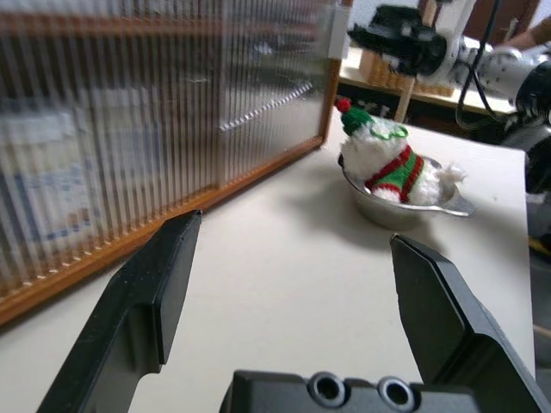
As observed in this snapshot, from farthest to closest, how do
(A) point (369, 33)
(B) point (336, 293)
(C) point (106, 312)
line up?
1. (A) point (369, 33)
2. (B) point (336, 293)
3. (C) point (106, 312)

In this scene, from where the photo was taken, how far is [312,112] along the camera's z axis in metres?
0.473

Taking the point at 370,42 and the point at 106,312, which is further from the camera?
the point at 370,42

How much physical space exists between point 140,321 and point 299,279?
0.735ft

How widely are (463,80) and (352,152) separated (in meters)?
0.171

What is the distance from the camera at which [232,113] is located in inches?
12.82

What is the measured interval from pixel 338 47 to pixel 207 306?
14.13 inches

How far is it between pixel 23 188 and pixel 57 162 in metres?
0.024

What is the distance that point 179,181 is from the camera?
304mm

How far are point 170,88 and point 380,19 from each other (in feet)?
0.988

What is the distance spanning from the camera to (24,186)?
7.99 inches

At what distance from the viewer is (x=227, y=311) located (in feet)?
0.814

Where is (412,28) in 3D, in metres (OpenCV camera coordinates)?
(0.158, -0.205, 0.385)

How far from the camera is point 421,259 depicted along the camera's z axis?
0.090m

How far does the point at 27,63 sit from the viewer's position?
181 millimetres

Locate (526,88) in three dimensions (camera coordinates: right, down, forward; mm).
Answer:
(273, -130, 363)

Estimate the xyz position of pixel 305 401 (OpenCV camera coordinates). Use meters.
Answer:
(0.005, 0.032, 0.056)

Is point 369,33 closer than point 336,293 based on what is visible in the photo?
No

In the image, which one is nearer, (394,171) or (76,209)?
(76,209)

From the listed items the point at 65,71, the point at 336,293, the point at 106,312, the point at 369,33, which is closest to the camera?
the point at 106,312

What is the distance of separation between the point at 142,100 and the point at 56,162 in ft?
0.235

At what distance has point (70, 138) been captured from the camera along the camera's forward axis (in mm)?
212

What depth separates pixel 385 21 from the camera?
1.350 ft
